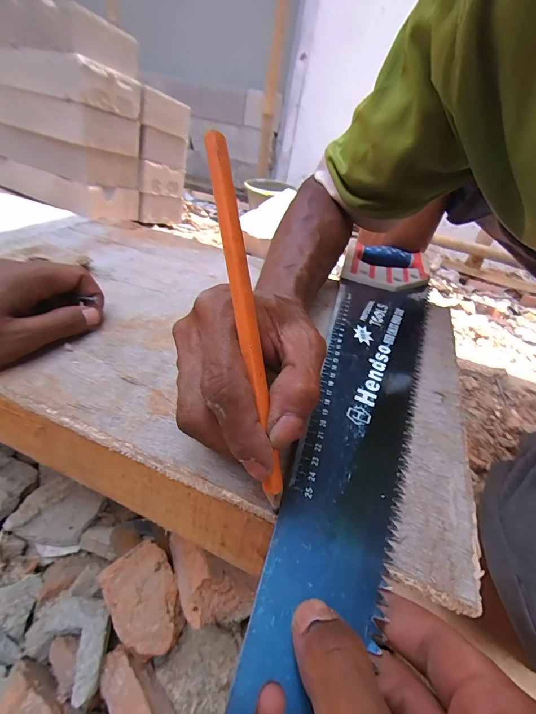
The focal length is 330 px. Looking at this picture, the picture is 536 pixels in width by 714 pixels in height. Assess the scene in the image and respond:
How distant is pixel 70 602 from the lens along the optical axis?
0.29 m

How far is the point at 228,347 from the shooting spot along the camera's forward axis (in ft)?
0.47

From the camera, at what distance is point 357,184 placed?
30.6cm

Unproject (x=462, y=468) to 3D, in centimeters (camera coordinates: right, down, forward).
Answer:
(11.6, 6.6, 19.6)

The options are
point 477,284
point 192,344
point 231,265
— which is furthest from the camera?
point 477,284

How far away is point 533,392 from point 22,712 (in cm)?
88.2

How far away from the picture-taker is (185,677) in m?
0.29

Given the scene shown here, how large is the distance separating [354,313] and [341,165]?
0.466ft

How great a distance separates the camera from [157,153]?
1.11m

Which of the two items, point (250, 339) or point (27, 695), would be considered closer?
point (250, 339)

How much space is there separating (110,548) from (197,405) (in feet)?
0.97

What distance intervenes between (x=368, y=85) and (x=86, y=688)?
2.81 meters

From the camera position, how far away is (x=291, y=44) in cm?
172.1

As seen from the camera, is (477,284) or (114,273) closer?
(114,273)

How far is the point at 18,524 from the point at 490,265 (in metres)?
2.27

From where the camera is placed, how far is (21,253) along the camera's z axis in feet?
1.10

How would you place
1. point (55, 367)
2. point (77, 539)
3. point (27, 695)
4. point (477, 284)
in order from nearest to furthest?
point (55, 367) → point (27, 695) → point (77, 539) → point (477, 284)

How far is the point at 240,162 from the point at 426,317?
2249 mm

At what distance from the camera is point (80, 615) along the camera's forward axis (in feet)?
0.92

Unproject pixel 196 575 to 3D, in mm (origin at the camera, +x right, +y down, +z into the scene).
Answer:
(-62, 189, 284)

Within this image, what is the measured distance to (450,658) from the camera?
108 millimetres

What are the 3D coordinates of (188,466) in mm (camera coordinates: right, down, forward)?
(-42, 58, 173)

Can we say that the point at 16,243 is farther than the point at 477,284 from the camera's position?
No
